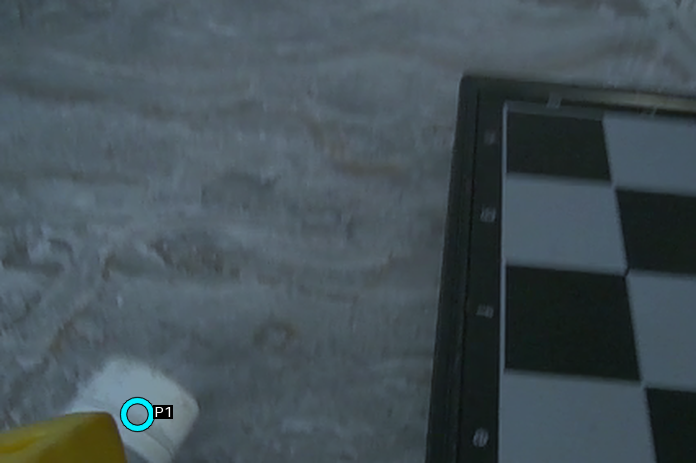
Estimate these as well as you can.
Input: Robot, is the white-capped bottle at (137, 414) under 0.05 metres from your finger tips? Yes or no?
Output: no
